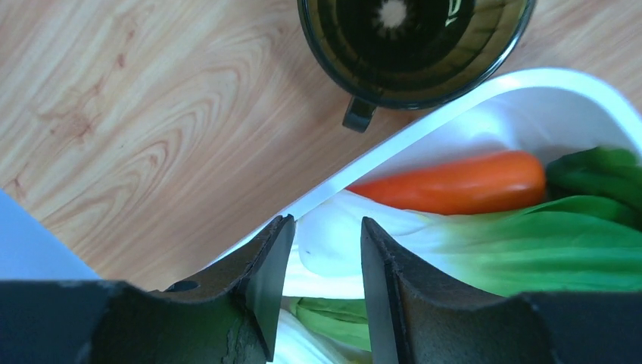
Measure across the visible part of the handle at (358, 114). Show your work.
Actual size ≈ 1.4 cm
Edge pixels: (347, 110), (370, 120)
Apparent size = √((370 − 347)² + (120 − 110)²) = 25 px
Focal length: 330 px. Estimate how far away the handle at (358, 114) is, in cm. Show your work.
Distance from the camera = focal length × actual size / apparent size = 330 × 1.4 / 25 = 18.5 cm
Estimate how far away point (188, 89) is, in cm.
25.0
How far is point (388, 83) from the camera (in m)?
0.172
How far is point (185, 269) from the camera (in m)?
0.311
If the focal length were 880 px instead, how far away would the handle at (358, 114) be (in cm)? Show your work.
Distance from the camera = focal length × actual size / apparent size = 880 × 1.4 / 25 = 49.3 cm
